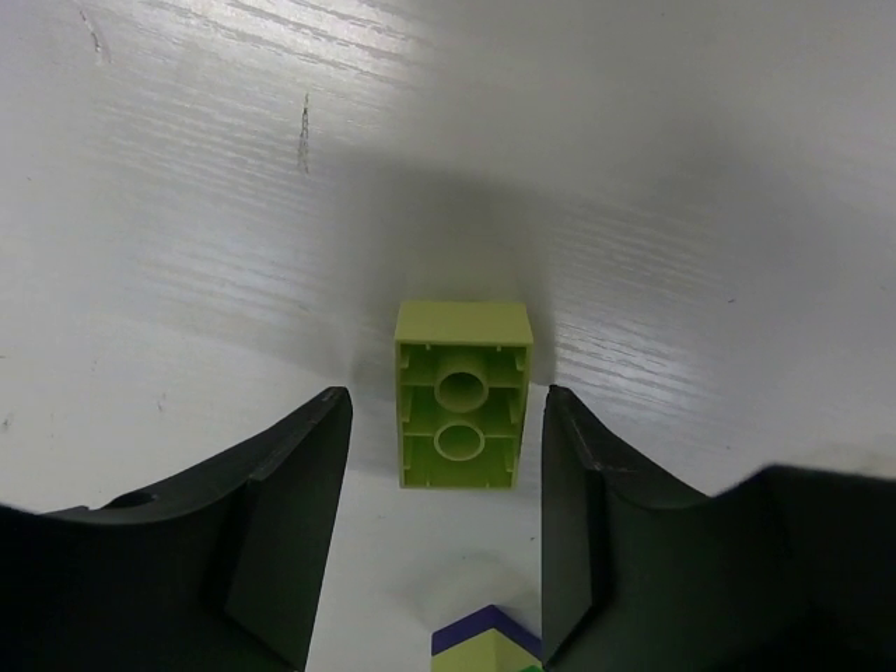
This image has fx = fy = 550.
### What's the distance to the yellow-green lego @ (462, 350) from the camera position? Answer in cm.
That's 13.1 centimetres.

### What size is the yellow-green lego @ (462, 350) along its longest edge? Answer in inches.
It measures roughly 2.0 inches.

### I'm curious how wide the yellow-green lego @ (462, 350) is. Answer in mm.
My estimate is 31 millimetres.

